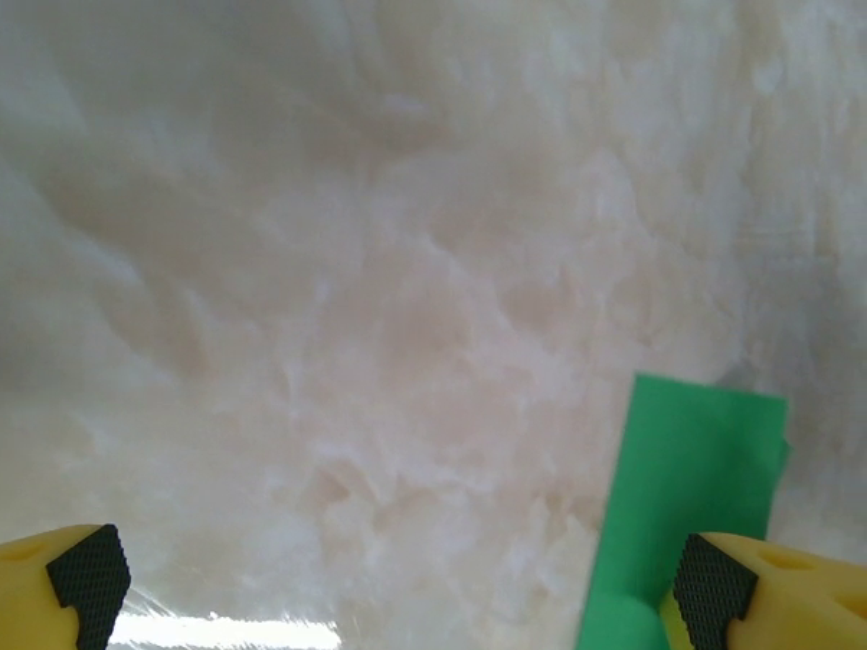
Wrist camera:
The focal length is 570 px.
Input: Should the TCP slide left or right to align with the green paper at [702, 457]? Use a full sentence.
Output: Measured against the claw, the green paper at [702, 457] lies right.
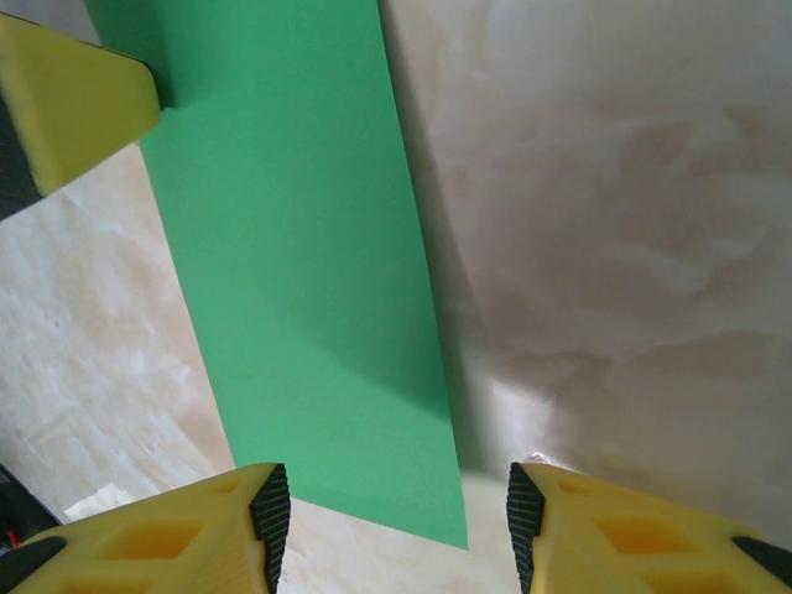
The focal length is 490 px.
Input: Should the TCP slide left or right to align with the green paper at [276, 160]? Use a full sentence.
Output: Measured against the claw, the green paper at [276, 160] lies left.
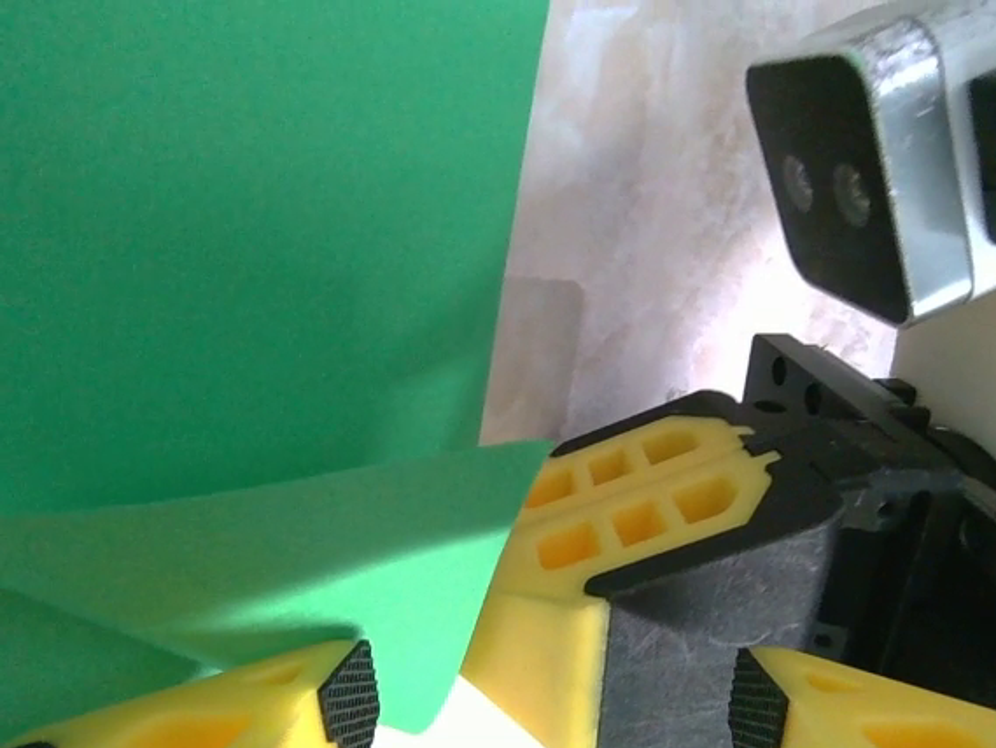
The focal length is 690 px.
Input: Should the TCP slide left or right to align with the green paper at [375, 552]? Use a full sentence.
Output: Measured against the claw, the green paper at [375, 552] lies left.
